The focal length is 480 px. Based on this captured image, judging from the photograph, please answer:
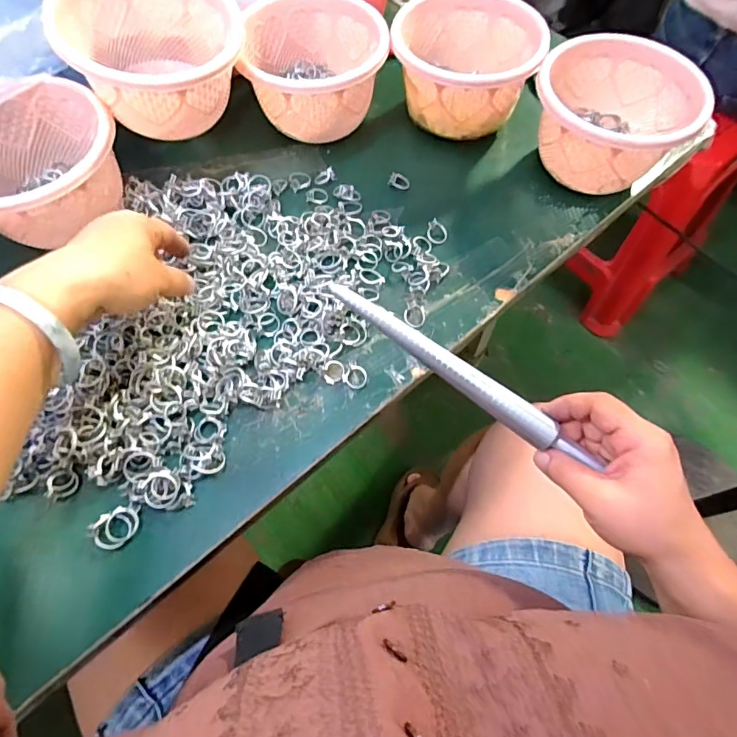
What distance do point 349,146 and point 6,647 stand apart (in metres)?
0.506

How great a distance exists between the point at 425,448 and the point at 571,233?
0.712 metres

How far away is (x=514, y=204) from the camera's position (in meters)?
0.473

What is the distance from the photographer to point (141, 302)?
1.065 feet

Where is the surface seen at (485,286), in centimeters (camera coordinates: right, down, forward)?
(10.6, -7.4, 43.1)

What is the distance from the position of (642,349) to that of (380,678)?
48.90 inches

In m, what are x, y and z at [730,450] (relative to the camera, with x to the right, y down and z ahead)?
(0.902, 0.204, 1.178)

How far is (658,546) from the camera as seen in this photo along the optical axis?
27.4cm

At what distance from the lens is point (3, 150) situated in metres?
0.458

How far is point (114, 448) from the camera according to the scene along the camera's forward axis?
0.355 metres

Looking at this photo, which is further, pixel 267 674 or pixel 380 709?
pixel 267 674

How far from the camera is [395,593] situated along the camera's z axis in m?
0.317

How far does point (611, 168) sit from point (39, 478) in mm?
531

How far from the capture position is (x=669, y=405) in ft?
3.955

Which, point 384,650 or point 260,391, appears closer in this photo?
point 384,650

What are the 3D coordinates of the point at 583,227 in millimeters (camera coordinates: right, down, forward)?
(208, -136, 459)

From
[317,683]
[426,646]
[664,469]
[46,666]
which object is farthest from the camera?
[46,666]

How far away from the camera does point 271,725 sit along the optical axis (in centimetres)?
16.9

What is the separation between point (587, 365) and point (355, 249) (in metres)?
0.954

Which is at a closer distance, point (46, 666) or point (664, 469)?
point (664, 469)

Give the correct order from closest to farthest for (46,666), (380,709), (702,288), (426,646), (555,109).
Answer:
1. (380,709)
2. (426,646)
3. (46,666)
4. (555,109)
5. (702,288)

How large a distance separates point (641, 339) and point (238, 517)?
117.3cm

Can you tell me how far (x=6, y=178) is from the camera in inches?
18.52
